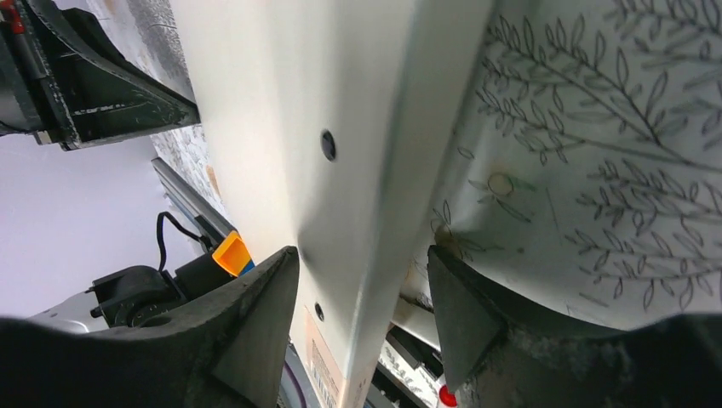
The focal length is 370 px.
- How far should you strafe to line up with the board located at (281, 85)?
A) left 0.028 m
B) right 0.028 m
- A)
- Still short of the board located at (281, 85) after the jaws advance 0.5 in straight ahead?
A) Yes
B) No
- A)
